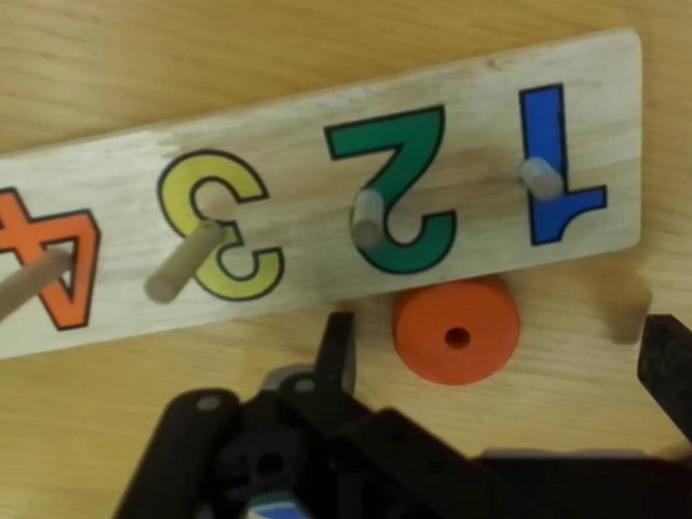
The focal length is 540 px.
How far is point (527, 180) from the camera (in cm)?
12.9
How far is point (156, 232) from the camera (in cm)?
13.9
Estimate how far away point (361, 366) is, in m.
0.170
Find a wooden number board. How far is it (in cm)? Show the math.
Position in the image: (257, 203)
Edge pixels: (268, 104), (306, 305)
Span in the image = sqrt((306 - 268)^2 + (305 - 104)^2) = 205 px
Physical span ≈ 5.5 cm
Distance from the camera = focal length * physical span / span in the image = 540 * 5.5 / 205 = 14.5 cm
